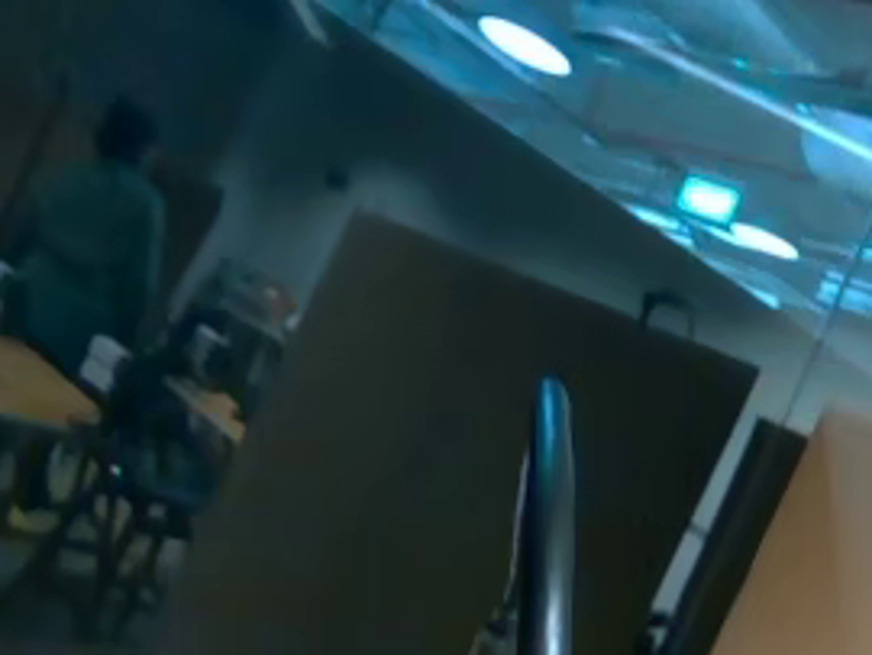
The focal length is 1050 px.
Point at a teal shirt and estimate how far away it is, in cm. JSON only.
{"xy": [88, 246], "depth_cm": 53.9}
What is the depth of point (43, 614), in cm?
59.2
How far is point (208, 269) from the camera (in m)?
0.591
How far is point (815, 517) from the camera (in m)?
1.021
